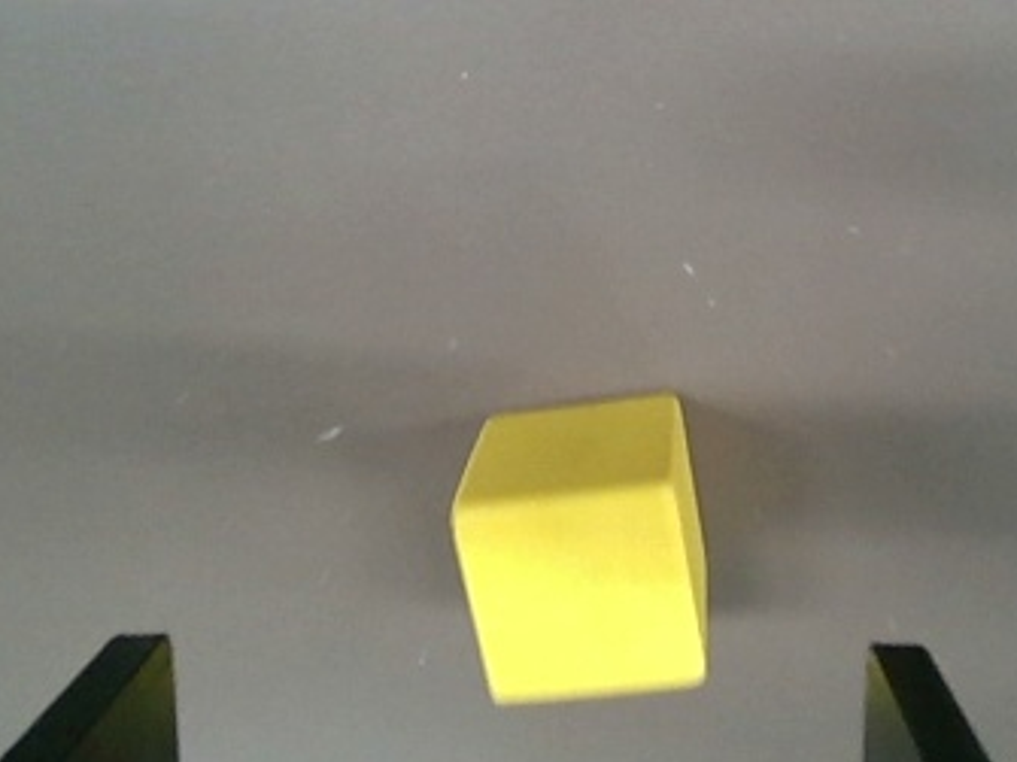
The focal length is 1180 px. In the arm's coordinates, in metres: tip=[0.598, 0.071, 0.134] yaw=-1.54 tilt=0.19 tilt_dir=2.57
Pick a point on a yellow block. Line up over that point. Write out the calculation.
Yellow block: at (578, 529)
Where the gripper would land: (615, 347)
Error right in the picture: about -0.004 m
Error up in the picture: about -0.022 m
Picture right, in the arm's axes = (cos(yaw), sin(yaw)) = (cos(-1.54), sin(-1.54)) = (0.031, -1.000)
Picture up, in the arm's axes = (-sin(yaw), cos(yaw)) = (1.000, 0.031)
Move = error right * picture right + error up * picture up = -0.004 * (0.031, -1.000) + (-0.022) * (1.000, 0.031) = (-0.022, 0.003) m
Goal = tip + move = (0.598, 0.071) + (-0.022, 0.003) = (0.576, 0.074) m
Distance to move = sqrt((-0.022)^2 + 0.003^2) = 0.022 m
Lined up to begin with (within 0.02 m)? 0.022 >= 0.02, so no
